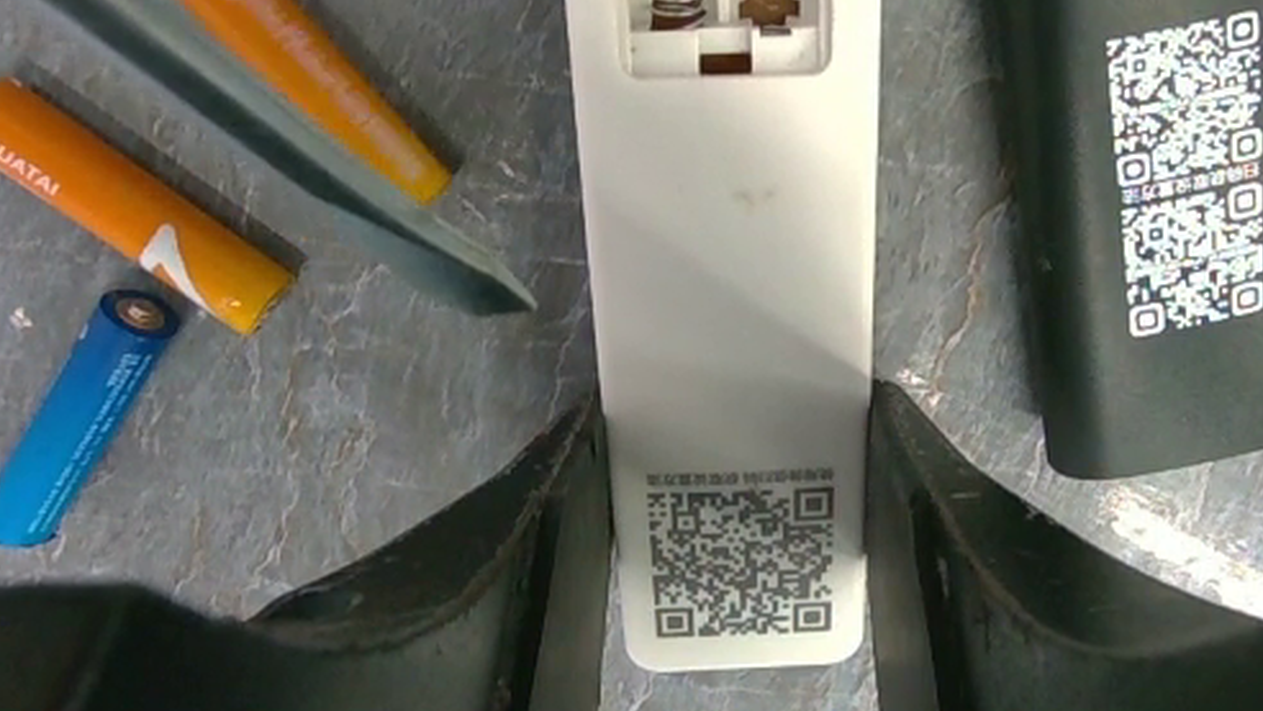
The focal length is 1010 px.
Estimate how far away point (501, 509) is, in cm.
9.6
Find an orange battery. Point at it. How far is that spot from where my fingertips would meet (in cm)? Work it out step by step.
Where the fingertips would meet: at (739, 411), depth ≈ 14.9 cm
Orange battery: at (6, 124), depth ≈ 12.3 cm
Forward = object depth - fingertip depth = 12.3 - 14.9 = -2.6 cm
Right of the fingertips ≈ -9.0 cm
Down from the fingertips ≈ -3.9 cm
Straight-line distance = √(forward² + right² + down²) = √((-2.6)² + (-9.0)² + (-3.9)²) = 10.1 cm
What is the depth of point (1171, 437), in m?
0.141
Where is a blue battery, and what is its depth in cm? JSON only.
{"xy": [132, 327], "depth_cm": 13.5}
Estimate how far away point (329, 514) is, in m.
0.156
